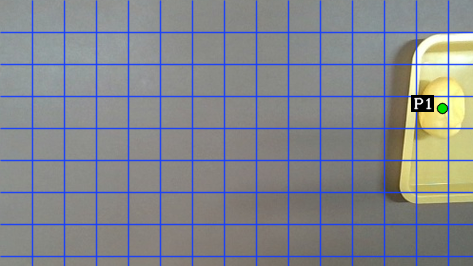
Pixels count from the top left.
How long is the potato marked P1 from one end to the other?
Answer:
~0.090 m
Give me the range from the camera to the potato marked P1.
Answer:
~0.545 m
